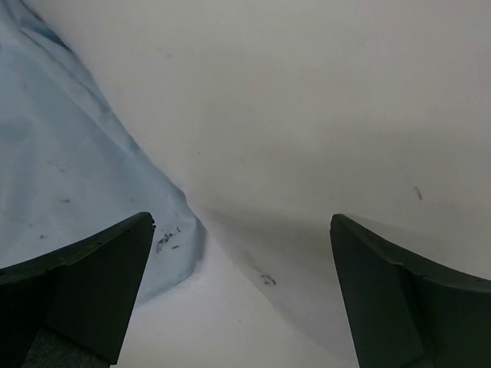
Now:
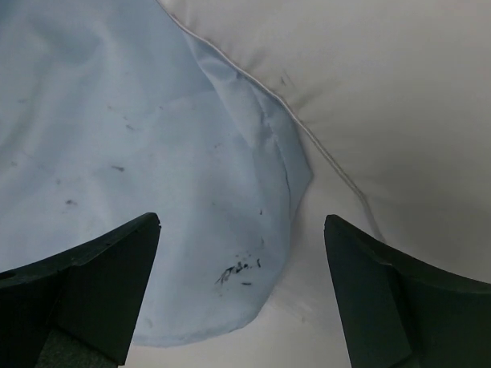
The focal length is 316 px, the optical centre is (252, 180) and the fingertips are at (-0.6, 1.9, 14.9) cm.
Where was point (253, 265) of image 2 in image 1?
[175, 233]
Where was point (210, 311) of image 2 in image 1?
[156, 274]
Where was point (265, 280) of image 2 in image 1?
[187, 239]
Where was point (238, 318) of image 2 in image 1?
[179, 274]
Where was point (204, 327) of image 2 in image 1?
[156, 286]
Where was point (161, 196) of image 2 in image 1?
[97, 209]
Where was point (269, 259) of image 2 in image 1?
[185, 224]
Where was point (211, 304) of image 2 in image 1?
[155, 269]
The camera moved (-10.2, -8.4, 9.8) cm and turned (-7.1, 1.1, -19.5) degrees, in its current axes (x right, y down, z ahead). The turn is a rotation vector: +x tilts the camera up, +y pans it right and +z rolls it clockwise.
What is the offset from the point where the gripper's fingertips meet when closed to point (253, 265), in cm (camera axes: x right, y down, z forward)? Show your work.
In image 1: (175, 233)
Lens distortion: small
Corrected for the turn = (175, 233) rotated by (7.1, -1.1, 19.5) degrees = (163, 165)
Shift in y = 165 - 265 = -100 px
Pixels from centre = 165 - 180 = -15 px
Depth = (focal length * move down - pixels from centre * move ahead) / shift = (316 * (-8.4) - (-15) * 9.8) / (-100) = (-2654.4 - (-147)) / (-100) = -2507.4 / (-100) = 25.1 cm
Right of the camera = (x - centre x) * depth / focal length = (253 - 252) * 25.1 / 316 = 0.1 cm
Down from the camera = (y - centre y) * depth / focal length = (265 - 180) * 25.1 / 316 = 6.8 cm
Offset = (right, down, depth) - fingertips = (0.1, 6.8, 25.1) - (-0.6, 1.9, 14.9) = (0.7, 4.9, 10.2) cm
Between the fingers? no
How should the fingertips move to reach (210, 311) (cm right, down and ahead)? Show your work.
In image 1: (156, 274)
Lens distortion: small
Corrected for the turn = (156, 274) rotated by (7.1, -1.1, 19.5) degrees = (133, 196)
Shift in y = 196 - 311 = -115 px
Pixels from centre = 196 - 180 = 16 px
Depth = (focal length * move down - pixels from centre * move ahead) / shift = (316 * (-8.4) - 16 * 9.8) / (-115) = (-2654.4 - 156.8) / (-115) = -2811.2 / (-115) = 24.4 cm
Right of the camera = (x - centre x) * depth / focal length = (210 - 252) * 24.4 / 316 = -3.2 cm
Down from the camera = (y - centre y) * depth / focal length = (311 - 180) * 24.4 / 316 = 10.1 cm
Offset = (right, down, depth) - fingertips = (-3.2, 10.1, 24.4) - (-0.6, 1.9, 14.9) = (-2.6, 8.2, 9.5) cm
Between the fingers? no
